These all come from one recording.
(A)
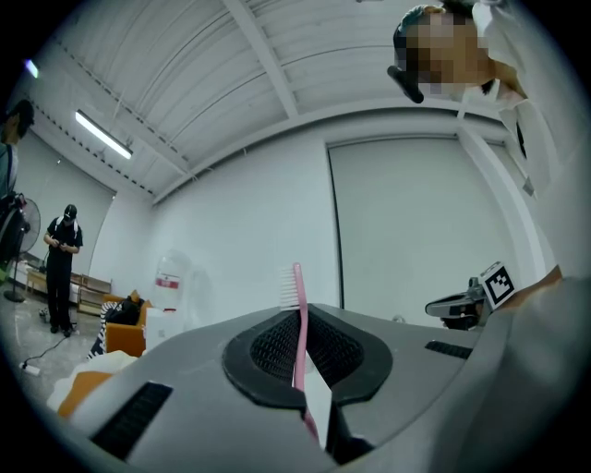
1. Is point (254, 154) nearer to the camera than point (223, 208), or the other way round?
point (223, 208)
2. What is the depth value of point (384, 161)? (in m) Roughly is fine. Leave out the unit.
1.04
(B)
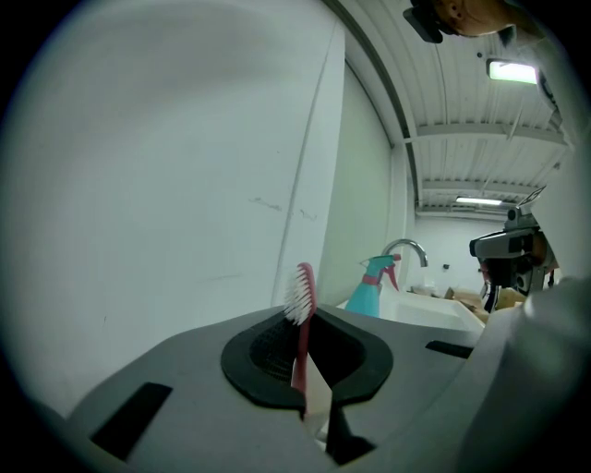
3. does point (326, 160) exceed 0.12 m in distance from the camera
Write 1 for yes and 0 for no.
1
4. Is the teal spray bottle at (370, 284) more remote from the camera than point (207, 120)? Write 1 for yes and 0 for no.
1
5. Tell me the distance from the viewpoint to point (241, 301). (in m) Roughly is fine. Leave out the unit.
0.16
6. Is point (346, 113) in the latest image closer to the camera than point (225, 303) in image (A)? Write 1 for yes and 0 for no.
1
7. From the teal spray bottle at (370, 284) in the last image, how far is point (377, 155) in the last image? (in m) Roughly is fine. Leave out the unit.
1.27
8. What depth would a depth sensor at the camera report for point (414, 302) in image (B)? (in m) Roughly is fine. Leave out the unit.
0.57
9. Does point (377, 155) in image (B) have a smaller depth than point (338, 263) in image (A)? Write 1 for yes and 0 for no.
0
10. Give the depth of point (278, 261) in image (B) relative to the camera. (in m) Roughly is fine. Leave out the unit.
0.20
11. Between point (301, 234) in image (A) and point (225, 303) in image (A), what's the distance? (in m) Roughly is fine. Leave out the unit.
0.72
